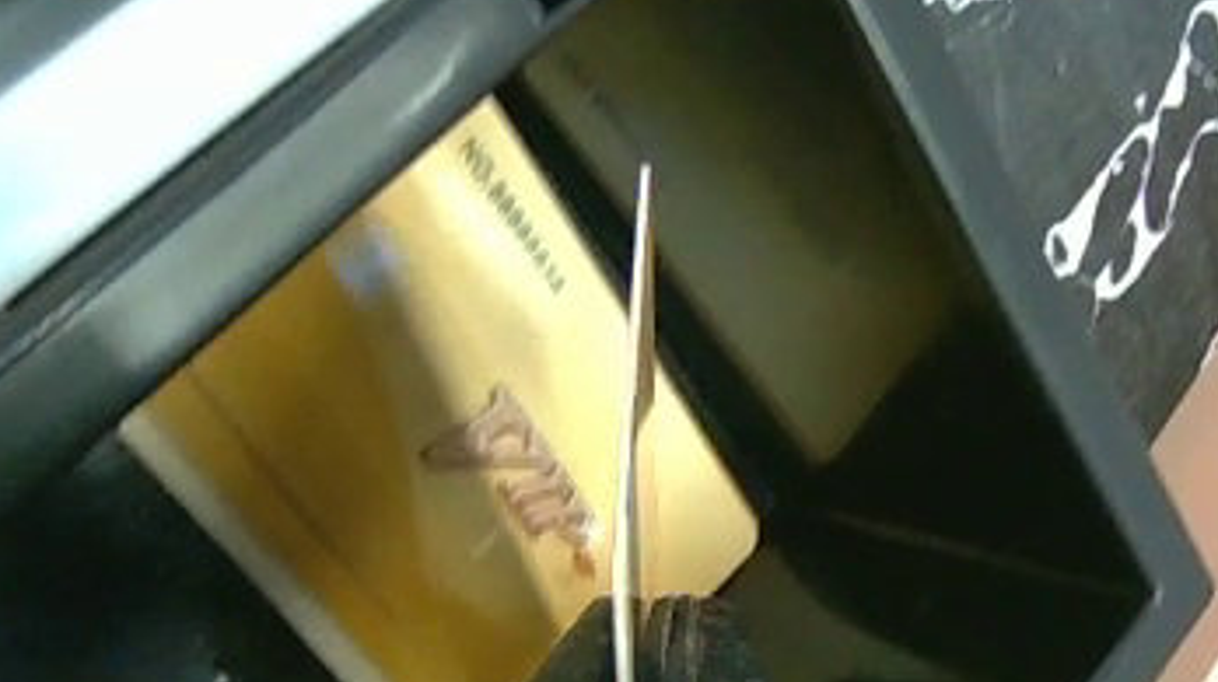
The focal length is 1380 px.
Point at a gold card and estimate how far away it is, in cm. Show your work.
Pixel: (393, 442)
Edge pixels: (272, 600), (617, 293)
Size in pixels = √((617 − 272)² + (600 − 293)²) = 462 px
Physical size ≈ 6.5 cm
Depth = focal length × physical size / size in pixels = 1380 × 6.5 / 462 = 19.4 cm
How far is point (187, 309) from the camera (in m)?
0.100
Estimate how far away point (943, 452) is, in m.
0.182
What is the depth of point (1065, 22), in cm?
26.3
